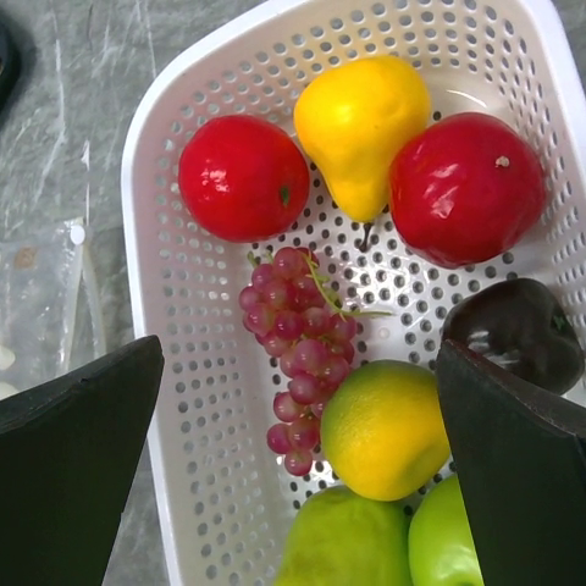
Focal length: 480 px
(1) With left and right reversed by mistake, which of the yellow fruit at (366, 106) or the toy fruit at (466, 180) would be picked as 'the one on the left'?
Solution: the toy fruit
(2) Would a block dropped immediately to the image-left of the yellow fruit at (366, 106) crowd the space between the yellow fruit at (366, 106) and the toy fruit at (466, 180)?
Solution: no
